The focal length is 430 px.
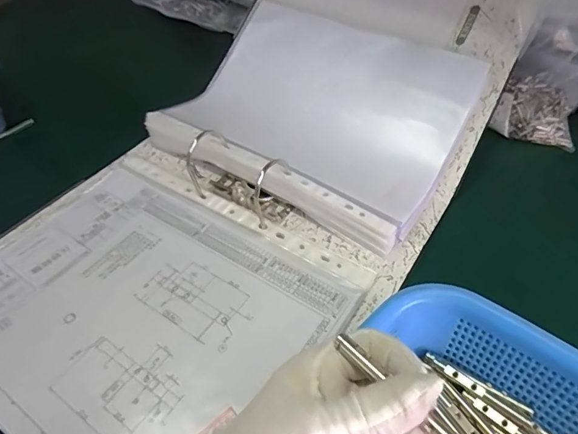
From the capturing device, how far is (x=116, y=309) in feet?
1.210

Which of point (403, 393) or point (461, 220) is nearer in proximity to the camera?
point (403, 393)

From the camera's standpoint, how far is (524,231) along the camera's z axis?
0.500 m

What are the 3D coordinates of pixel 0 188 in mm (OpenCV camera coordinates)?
(-349, -36, 555)

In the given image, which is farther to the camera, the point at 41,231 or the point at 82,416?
the point at 41,231

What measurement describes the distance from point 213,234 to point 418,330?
0.208 meters

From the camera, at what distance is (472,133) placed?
0.425m

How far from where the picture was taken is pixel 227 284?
14.91 inches

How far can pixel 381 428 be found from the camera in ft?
0.563

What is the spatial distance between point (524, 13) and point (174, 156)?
0.411 meters

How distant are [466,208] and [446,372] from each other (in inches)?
10.50

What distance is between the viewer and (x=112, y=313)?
367 millimetres

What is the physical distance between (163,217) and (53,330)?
0.127 metres

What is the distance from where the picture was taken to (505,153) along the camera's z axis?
479 mm

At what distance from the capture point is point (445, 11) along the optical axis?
1.531ft

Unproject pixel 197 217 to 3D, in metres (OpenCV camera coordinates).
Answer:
(-0.087, 0.000, 0.425)

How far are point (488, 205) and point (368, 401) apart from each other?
0.397m

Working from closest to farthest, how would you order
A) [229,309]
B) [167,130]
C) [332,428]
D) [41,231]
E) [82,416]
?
[332,428]
[82,416]
[229,309]
[41,231]
[167,130]

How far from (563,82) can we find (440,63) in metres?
0.129

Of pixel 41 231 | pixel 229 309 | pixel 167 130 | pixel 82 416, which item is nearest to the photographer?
pixel 82 416

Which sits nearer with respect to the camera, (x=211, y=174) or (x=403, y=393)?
(x=403, y=393)

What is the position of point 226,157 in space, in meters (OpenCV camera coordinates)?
(-0.061, -0.060, 0.430)

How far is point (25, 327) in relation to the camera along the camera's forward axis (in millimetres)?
365
